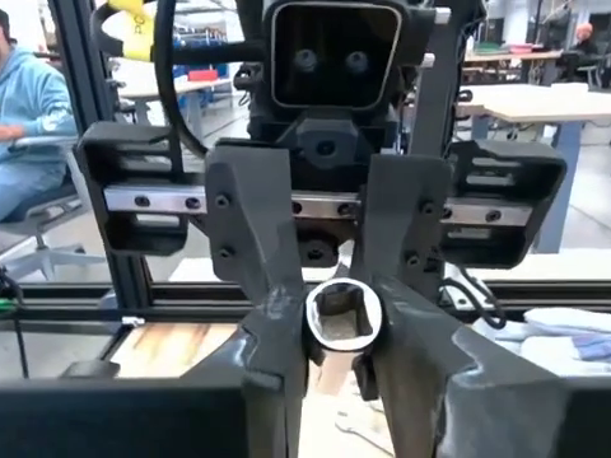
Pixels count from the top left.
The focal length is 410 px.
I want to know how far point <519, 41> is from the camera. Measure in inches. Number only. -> 152.5
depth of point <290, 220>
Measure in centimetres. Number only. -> 13.5
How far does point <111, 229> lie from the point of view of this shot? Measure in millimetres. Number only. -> 175
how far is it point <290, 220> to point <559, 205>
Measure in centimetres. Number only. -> 212.1
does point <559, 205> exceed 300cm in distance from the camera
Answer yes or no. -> no
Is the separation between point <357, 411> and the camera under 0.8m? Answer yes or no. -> yes
